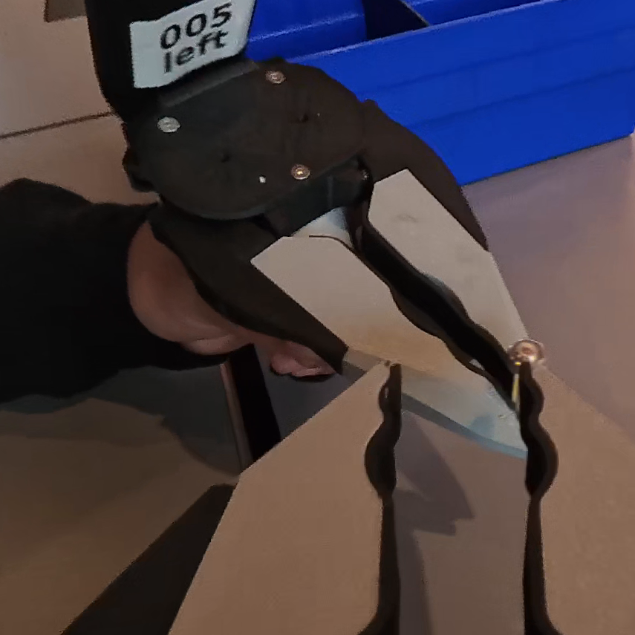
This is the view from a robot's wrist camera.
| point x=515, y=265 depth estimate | 14 in |
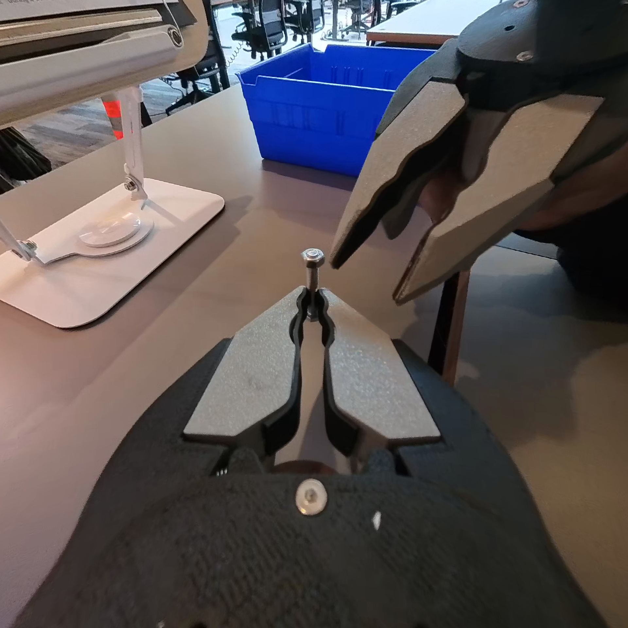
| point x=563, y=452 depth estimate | 6 in |
